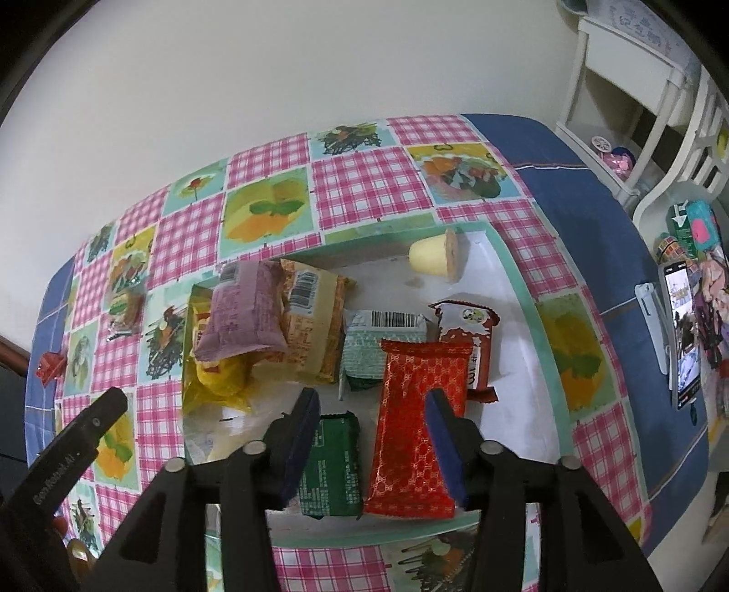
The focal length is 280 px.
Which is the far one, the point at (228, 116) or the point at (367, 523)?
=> The point at (228, 116).
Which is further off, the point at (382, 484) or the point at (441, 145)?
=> The point at (441, 145).
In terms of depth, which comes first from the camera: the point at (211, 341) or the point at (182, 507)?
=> The point at (182, 507).
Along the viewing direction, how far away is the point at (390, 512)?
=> 15.4 centimeters.
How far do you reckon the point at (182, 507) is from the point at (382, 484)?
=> 13.7 centimeters.
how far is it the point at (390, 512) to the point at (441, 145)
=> 41.3 centimeters.
